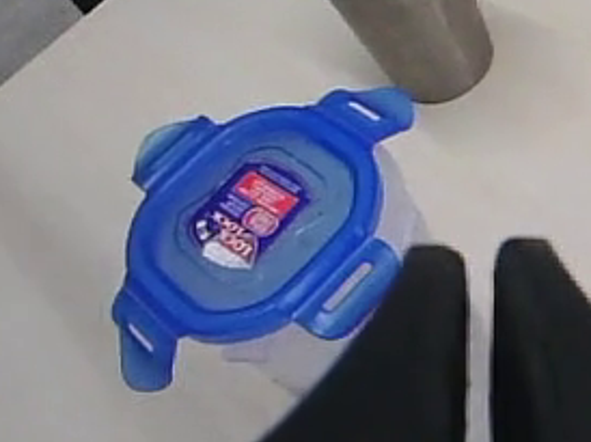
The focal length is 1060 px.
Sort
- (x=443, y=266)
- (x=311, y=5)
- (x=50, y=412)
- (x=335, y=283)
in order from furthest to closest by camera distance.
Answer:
(x=311, y=5) > (x=50, y=412) > (x=335, y=283) > (x=443, y=266)

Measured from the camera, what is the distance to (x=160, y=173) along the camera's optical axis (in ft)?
1.253

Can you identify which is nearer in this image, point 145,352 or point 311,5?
point 145,352

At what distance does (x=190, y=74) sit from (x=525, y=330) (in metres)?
0.615

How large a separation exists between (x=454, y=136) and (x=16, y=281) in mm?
268

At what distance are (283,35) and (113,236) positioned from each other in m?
0.161

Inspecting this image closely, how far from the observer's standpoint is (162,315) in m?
0.348

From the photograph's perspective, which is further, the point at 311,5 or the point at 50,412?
the point at 311,5

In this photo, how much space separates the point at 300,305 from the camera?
0.323m

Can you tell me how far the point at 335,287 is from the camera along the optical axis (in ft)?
1.052

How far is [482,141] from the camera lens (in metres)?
0.556

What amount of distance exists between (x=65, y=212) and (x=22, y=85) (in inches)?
5.60

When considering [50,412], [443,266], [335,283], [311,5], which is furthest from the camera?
[311,5]

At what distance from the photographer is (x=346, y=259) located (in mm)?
325

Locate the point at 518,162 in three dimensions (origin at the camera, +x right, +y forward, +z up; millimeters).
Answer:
(114, 537, 29)

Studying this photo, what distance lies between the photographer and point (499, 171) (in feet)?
1.770

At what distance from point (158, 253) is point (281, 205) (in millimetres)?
44

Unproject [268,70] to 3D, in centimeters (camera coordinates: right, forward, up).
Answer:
(-1.7, 66.3, 9.3)

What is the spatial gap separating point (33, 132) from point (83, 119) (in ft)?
0.120

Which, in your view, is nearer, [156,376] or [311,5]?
[156,376]

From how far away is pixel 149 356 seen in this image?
35.1 cm

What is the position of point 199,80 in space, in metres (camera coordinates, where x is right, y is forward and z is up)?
(-0.061, 0.685, 0.089)

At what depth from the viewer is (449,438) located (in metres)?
0.080
